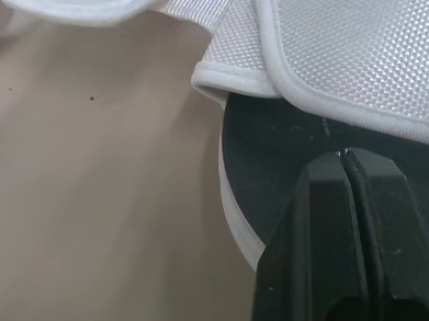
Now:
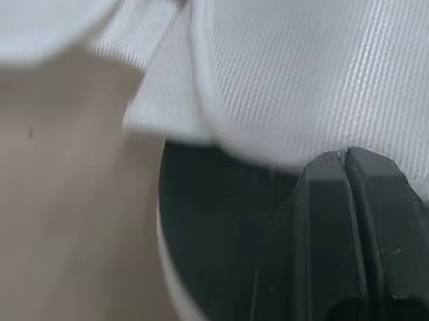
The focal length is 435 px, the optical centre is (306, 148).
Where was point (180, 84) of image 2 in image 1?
[245, 45]
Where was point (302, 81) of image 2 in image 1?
[358, 43]
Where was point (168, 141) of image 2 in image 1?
[233, 92]
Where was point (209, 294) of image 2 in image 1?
[271, 227]
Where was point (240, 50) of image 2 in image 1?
[301, 16]
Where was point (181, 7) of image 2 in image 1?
out of view
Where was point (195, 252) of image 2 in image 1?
[259, 191]
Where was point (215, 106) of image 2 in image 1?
[278, 63]
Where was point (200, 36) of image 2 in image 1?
[263, 3]
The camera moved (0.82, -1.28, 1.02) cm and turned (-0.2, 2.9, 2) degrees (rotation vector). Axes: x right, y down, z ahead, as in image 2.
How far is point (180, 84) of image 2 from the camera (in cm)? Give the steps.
In image 1: (245, 45)
Lens distortion: small
With the camera's turn undone = (245, 45) rotated by (0.2, -2.9, -2) degrees = (219, 45)
Parallax in x = 219 - 180 = 39 px
Pixels from centre = 219 - 306 = -87 px
Depth = (focal length * move right - pixels from centre * move ahead) / parallax = (435 * 0.82 - (-87) * 1.02) / 39 = (356.7 - (-88.74)) / 39 = 445.44 / 39 = 11.4 cm
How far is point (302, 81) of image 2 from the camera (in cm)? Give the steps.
In image 1: (358, 43)
Lens distortion: small
With the camera's turn undone = (358, 43) rotated by (0.2, -2.9, -2) degrees = (332, 41)
Parallax in y = 41 - 81 = -40 px
Pixels from centre = 41 - 148 = -107 px
Depth = (focal length * move down - pixels from centre * move ahead) / parallax = (435 * (-1.28) - (-107) * 1.02) / (-40) = (-556.8 - (-109.14)) / (-40) = -447.66 / (-40) = 11.2 cm
